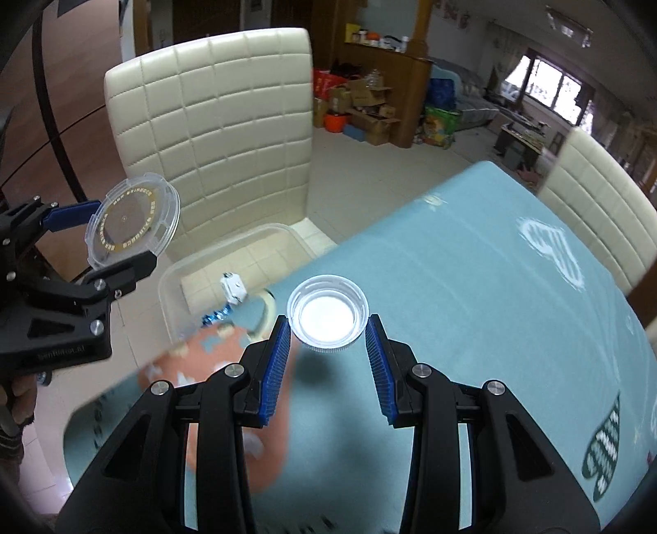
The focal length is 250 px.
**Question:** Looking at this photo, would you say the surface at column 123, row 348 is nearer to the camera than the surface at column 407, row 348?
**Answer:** no

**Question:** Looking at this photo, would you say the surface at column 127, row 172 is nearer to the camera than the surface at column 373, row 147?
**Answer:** yes

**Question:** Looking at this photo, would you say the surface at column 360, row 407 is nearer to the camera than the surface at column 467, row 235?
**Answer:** yes

